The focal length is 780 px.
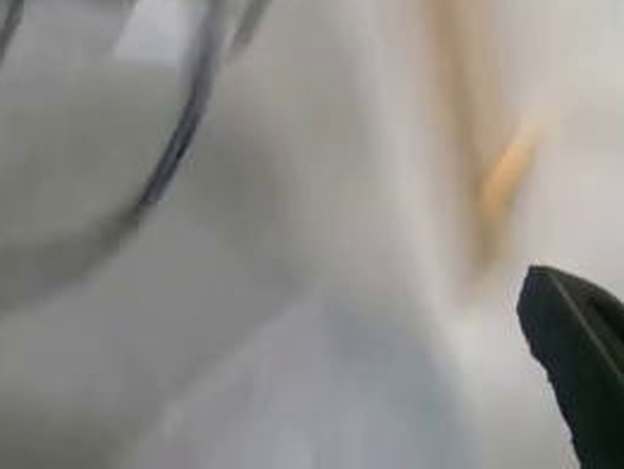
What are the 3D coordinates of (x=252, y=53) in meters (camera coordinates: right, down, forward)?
(-0.053, -0.151, 0.676)

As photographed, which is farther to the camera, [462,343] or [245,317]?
[245,317]

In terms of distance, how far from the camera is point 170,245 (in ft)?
2.764

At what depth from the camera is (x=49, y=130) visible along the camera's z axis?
27.14 inches

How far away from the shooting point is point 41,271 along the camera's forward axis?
2.459 feet

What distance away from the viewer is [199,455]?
89.8 centimetres

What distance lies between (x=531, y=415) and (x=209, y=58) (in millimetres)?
425

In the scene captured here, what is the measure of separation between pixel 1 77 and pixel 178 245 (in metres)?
0.280

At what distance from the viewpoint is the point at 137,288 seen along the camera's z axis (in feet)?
2.747

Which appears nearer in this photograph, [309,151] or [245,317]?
[309,151]

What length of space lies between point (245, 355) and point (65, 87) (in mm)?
435

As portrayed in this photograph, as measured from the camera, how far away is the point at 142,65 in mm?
723

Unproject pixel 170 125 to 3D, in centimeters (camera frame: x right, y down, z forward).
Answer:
(-14.1, -10.7, 77.5)

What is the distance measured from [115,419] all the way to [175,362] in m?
0.100

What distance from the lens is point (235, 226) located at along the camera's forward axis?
0.894 m

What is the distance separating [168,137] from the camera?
780 millimetres

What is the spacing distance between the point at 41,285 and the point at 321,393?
355mm

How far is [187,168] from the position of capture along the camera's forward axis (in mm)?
811

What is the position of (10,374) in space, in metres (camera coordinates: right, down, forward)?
(-0.317, 0.147, 0.780)

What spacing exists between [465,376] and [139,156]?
370 millimetres

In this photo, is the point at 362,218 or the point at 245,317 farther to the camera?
the point at 245,317
